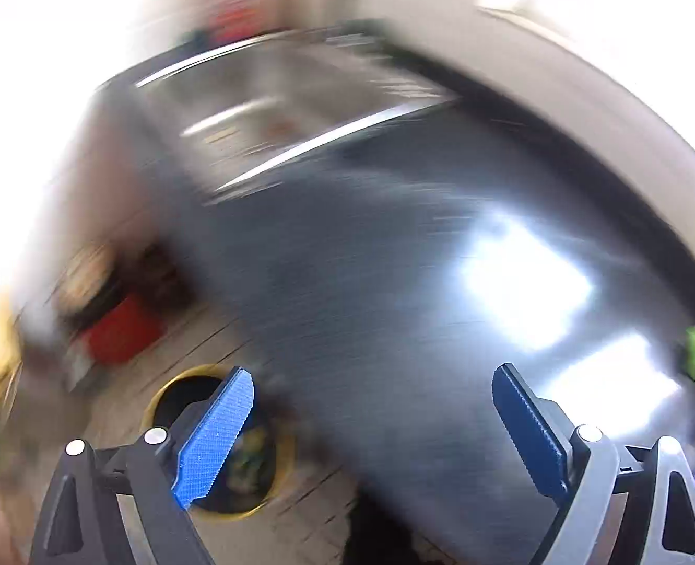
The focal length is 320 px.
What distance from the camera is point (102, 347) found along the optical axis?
2.590 ft

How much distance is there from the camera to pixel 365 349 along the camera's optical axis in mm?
231

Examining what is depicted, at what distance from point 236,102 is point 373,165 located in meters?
0.527

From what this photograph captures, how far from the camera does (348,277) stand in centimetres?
26.2

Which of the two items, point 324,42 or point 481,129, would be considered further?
point 324,42

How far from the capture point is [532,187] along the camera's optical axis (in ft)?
1.149

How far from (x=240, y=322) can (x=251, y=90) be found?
0.657 meters

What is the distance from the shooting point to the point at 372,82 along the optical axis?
0.467m

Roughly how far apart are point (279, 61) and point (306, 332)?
0.653 m

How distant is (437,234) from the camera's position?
0.962 ft

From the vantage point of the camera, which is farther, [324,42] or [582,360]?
[324,42]

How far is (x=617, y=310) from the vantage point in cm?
26.3

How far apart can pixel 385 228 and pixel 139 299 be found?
90.0 centimetres

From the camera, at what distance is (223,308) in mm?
241

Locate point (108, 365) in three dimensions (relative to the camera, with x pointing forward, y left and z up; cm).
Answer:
(85.6, 83.0, -28.1)

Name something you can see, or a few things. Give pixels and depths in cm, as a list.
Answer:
- round yellow-rimmed trash bin [251, 467]: 55.3 cm
- dark glossy countertop [395, 266]: 27.1 cm
- stainless steel sink [264, 99]: 67.5 cm

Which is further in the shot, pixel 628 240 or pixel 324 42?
pixel 324 42

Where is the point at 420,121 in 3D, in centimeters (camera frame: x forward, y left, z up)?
(40.2, -10.0, 22.6)
